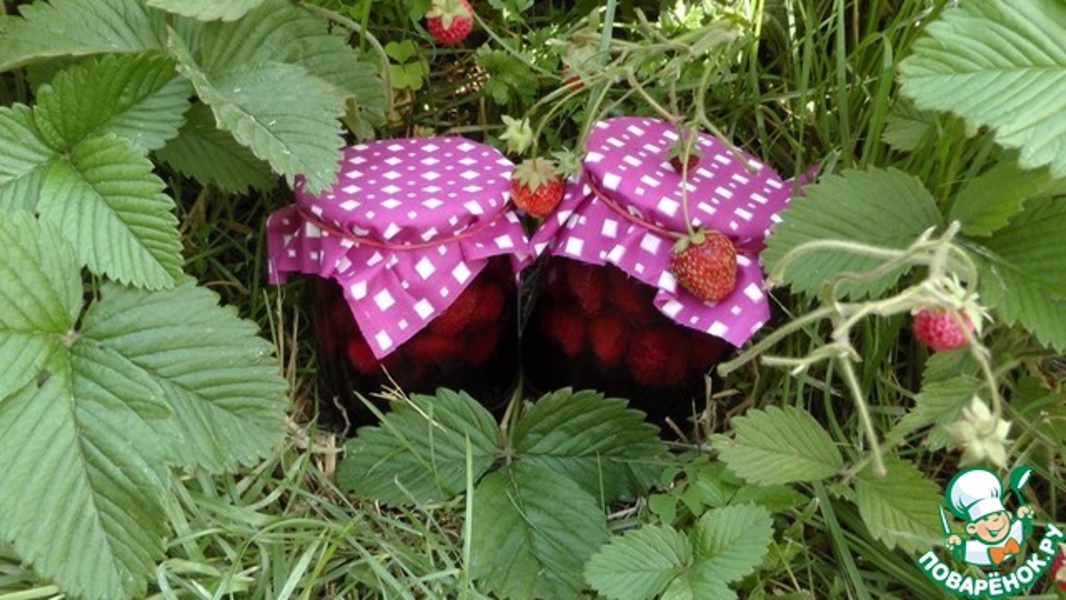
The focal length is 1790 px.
check: width of the ripe red strawberry at pixel (705,265) < 0.04 m? Yes.
Test: the jar of jam at pixel (633,277) width greater than 0.071 m? Yes.
At what distance from the camera does the strawberry stem at pixel (685,154) appear? Answer in meters. Round it. Digits only. 0.64
